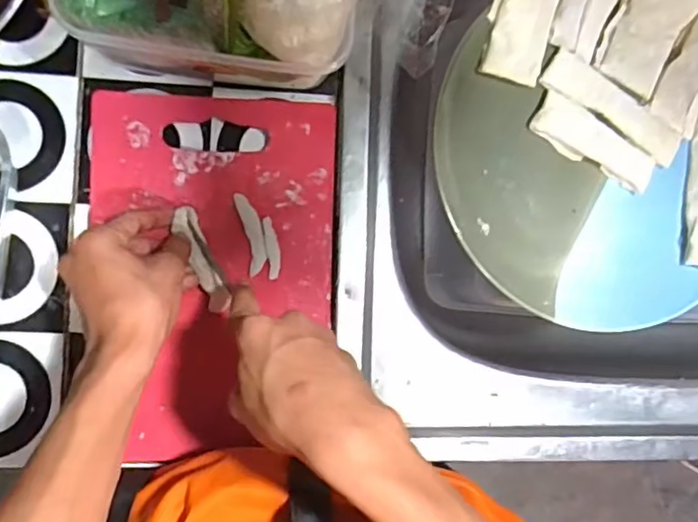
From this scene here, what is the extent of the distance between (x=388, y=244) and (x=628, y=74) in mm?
221

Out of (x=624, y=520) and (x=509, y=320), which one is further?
(x=624, y=520)

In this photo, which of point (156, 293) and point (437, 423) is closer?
point (156, 293)

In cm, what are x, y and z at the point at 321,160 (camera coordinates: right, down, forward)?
(-2.2, -7.9, 47.3)

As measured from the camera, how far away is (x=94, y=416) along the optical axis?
1.073ft

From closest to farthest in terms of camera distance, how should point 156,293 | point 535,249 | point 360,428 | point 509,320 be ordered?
point 360,428
point 156,293
point 535,249
point 509,320

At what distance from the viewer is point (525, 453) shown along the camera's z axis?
48.4cm

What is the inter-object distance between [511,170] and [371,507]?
272 millimetres

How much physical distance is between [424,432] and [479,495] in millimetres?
74

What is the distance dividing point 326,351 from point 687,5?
1.205 ft

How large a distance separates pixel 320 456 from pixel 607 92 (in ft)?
1.127

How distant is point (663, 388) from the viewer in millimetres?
506

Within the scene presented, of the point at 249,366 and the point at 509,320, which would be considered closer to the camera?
the point at 249,366

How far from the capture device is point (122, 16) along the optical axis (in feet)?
1.473

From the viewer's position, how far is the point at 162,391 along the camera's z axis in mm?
459

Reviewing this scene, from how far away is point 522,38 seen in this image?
43.1 cm

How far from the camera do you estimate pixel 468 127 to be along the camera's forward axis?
44.1 cm

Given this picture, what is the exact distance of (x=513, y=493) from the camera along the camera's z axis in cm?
132.9

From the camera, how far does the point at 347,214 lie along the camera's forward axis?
1.543 ft

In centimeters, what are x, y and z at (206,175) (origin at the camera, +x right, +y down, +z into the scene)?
(-11.2, -6.7, 46.9)

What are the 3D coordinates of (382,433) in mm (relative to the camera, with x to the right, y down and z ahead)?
(18, 90, 312)

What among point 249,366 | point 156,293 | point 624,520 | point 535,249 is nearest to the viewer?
point 249,366

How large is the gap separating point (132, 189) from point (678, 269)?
0.428m
